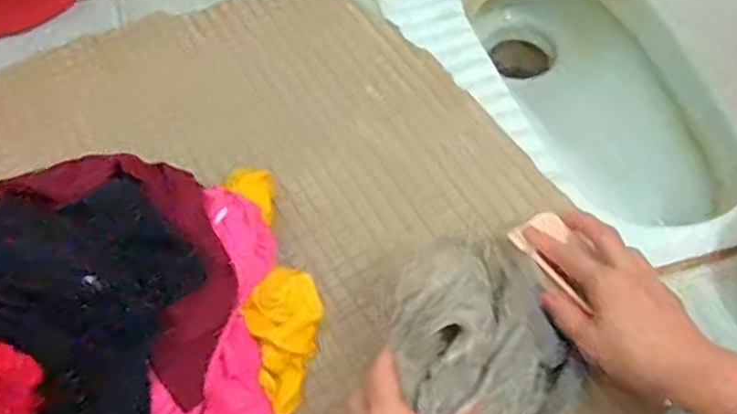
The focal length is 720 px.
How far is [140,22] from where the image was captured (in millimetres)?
766

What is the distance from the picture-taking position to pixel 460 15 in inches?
30.26

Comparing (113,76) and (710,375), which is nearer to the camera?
(710,375)

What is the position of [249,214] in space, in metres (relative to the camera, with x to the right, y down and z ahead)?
(-0.095, 0.006, 0.572)

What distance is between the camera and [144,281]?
0.49 meters

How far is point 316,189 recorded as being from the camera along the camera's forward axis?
0.65 metres

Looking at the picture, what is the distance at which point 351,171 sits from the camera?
2.187ft

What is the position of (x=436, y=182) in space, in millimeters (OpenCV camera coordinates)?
(62, -23, 648)

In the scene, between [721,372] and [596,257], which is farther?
[596,257]

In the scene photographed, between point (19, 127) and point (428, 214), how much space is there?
400mm

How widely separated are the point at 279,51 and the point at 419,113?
0.558 ft

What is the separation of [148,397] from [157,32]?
41.9 cm

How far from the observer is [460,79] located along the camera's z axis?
0.70 meters

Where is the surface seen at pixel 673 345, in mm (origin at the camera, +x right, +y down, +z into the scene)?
(196, 89, 462)

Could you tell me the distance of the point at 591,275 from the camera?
51.5 centimetres

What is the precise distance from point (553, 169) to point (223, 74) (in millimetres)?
346

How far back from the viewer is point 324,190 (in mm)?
654

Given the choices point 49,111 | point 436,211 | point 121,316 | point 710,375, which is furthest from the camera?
point 49,111

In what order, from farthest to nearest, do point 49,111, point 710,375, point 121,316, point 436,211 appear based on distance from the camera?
point 49,111
point 436,211
point 121,316
point 710,375

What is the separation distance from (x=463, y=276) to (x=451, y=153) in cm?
20.6

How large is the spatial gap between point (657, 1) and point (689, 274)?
330 mm

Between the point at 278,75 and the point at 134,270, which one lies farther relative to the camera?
the point at 278,75

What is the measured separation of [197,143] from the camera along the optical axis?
0.69m
